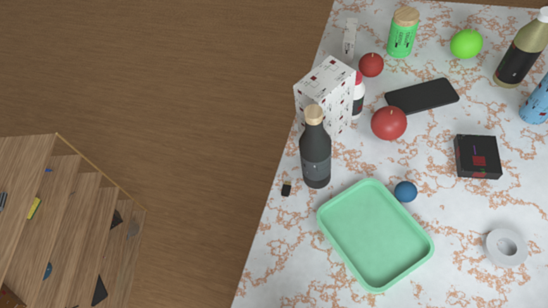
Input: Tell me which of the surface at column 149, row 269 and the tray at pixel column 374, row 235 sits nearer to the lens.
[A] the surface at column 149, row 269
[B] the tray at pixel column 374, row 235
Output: B
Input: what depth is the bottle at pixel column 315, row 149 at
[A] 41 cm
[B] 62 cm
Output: B
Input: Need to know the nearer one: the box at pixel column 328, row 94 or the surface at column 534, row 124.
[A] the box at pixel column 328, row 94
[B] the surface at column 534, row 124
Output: A
